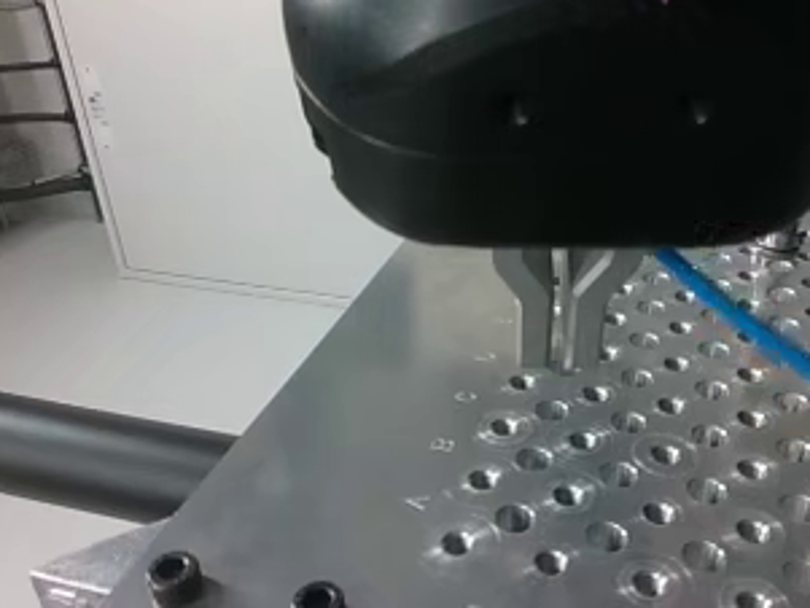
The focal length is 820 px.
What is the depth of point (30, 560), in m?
1.038
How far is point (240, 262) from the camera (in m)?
1.563
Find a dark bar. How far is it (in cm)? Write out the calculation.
Location: (92, 461)
Endpoints: (59, 504), (77, 406)
Apparent size = √((77 − 59)² + (504 − 406)²) = 100 px
Real size ≈ 3.0 cm
Depth = focal length × real size / apparent size = 820 × 3.0 / 100 = 24.6 cm
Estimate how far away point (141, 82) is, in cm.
142.2
